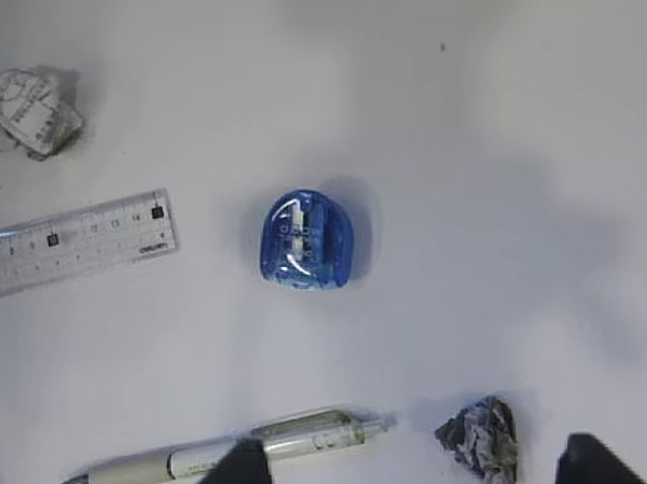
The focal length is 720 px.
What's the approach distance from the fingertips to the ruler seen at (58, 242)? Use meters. Close to 0.219 m.
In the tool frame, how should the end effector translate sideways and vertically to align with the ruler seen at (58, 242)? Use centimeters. It's 15.5 cm to the left and 3.8 cm down in the gripper's frame.
